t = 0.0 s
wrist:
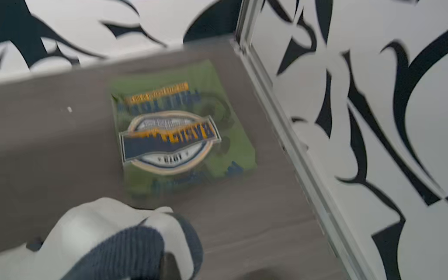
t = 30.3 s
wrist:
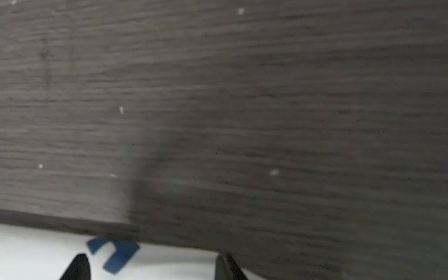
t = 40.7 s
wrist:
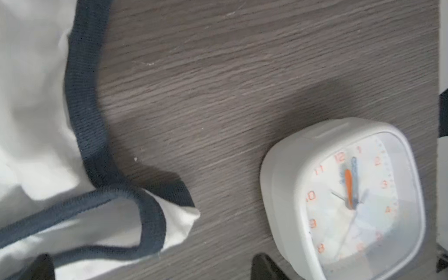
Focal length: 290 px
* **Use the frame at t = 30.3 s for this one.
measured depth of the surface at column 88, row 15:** 9 cm
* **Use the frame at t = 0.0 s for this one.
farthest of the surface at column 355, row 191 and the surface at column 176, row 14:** the surface at column 176, row 14
